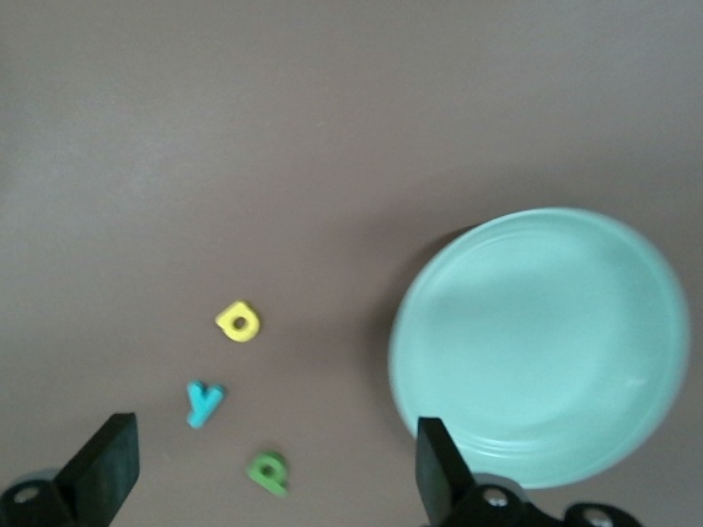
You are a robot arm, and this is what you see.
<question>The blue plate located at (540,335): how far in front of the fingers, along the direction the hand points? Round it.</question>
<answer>17 centimeters</answer>
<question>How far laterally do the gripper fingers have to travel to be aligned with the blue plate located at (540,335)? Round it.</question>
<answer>18 centimeters right</answer>
